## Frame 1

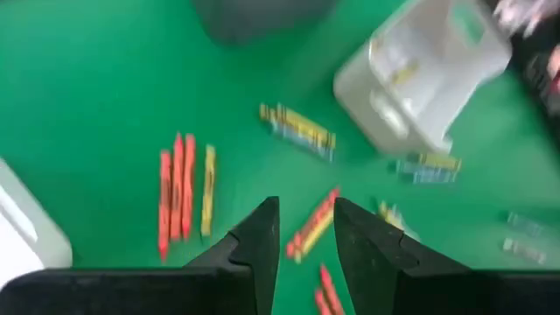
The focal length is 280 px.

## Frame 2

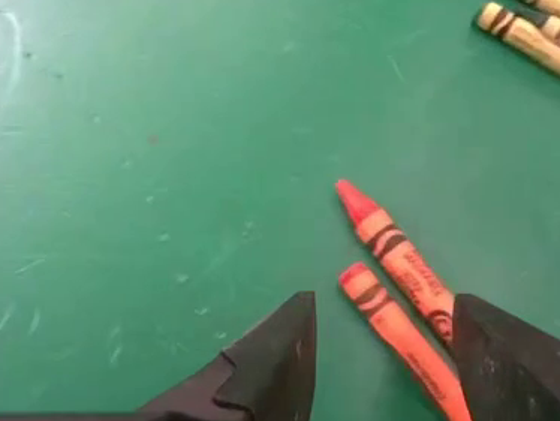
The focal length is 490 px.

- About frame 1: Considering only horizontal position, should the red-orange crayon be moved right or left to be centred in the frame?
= right
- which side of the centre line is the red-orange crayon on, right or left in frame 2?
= right
